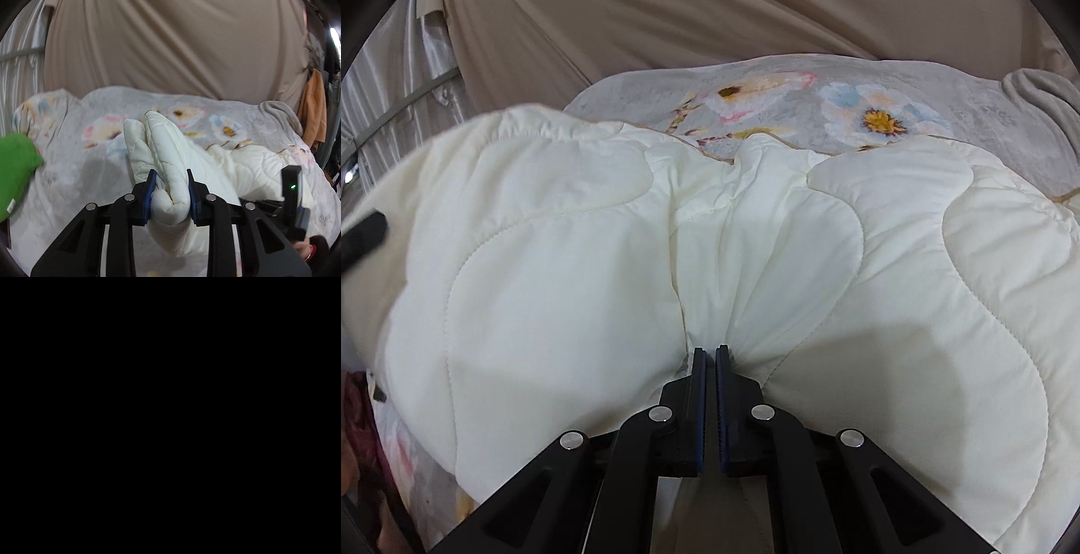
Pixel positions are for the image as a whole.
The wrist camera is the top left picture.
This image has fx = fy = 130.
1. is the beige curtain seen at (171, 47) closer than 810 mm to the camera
Yes
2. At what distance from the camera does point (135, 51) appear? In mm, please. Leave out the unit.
482
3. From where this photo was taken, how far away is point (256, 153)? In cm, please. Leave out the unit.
31.3
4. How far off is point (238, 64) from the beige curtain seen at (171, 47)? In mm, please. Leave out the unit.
343
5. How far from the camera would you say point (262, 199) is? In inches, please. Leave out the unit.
8.3
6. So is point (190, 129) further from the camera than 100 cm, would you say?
No
